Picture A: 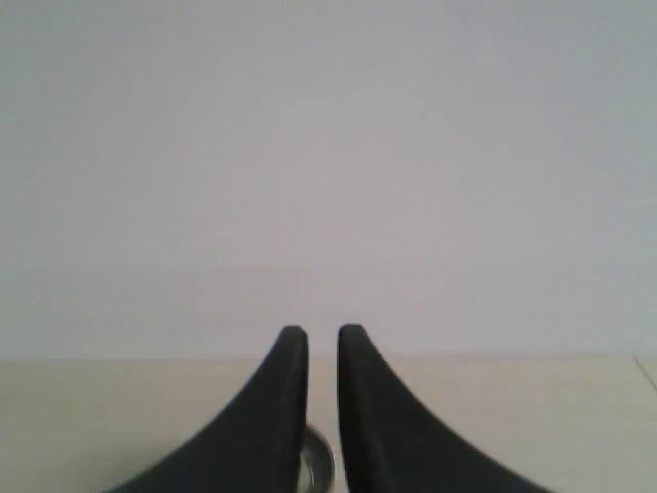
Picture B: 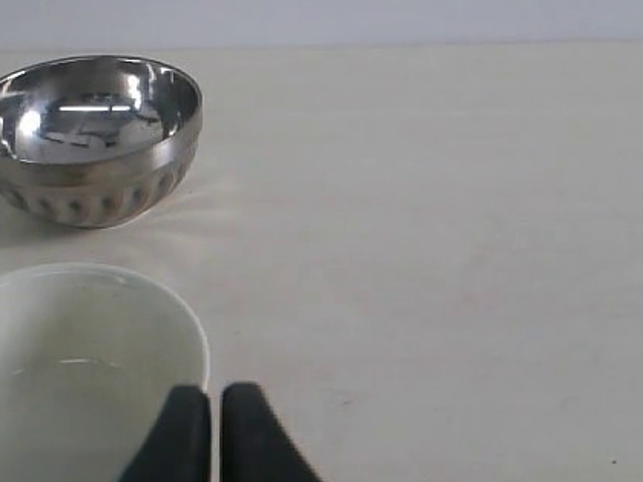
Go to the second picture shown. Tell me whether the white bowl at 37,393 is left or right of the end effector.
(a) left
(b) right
a
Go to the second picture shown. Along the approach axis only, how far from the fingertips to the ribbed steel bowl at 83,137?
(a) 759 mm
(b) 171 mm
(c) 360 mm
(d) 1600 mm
c
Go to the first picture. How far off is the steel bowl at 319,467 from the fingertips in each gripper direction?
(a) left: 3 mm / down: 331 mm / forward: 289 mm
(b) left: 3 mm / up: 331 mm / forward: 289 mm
a
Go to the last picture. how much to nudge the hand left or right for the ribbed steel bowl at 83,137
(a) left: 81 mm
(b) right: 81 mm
a
